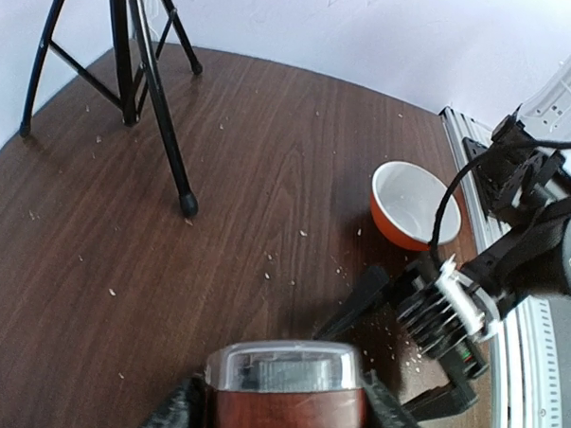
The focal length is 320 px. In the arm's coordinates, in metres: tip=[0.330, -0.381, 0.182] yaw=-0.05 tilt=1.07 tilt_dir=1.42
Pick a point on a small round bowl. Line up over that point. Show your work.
Small round bowl: at (407, 194)
Where the gripper would land: (280, 392)
Gap right in the image ≈ 0.186 m
Gap up in the image ≈ 0.244 m
Image right, in the arm's axes = (cos(yaw), sin(yaw)) = (cos(-0.05), sin(-0.05)) = (0.999, -0.050)
Image up, in the arm's axes = (-sin(yaw), cos(yaw)) = (0.050, 0.999)
Move = gap right · image right + gap up · image up = 0.186 · (0.999, -0.050) + 0.244 · (0.050, 0.999) = (0.198, 0.234) m
Goal = tip + move = (0.330, -0.381) + (0.198, 0.234) = (0.528, -0.147) m
Distance to move = √(0.198² + 0.234²) = 0.307 m
Lined up already (within 0.02 m)? 0.307 ≥ 0.02, so no
